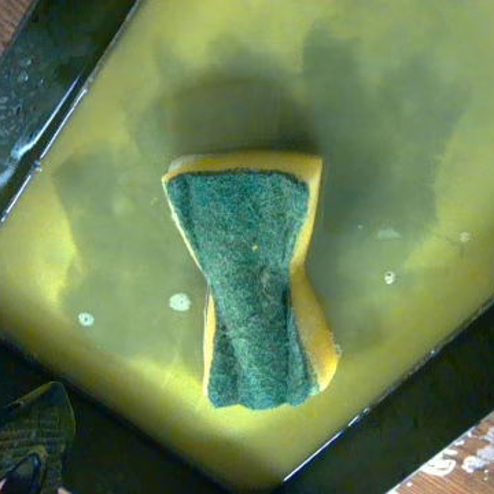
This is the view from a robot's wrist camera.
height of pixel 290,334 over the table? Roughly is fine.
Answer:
~35 millimeters
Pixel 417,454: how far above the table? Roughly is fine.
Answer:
~34 millimeters
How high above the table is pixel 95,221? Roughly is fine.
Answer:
~0 millimeters
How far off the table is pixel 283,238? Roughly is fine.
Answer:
~37 millimeters
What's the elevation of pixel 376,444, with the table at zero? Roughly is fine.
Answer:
~17 millimeters
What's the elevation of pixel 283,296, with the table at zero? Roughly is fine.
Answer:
~35 millimeters
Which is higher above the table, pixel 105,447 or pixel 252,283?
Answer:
Pixel 252,283
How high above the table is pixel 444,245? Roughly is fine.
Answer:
~0 millimeters
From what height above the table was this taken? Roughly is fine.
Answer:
~166 millimeters
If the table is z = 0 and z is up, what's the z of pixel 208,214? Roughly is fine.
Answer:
~38 millimeters
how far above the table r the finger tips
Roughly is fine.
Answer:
~88 millimeters
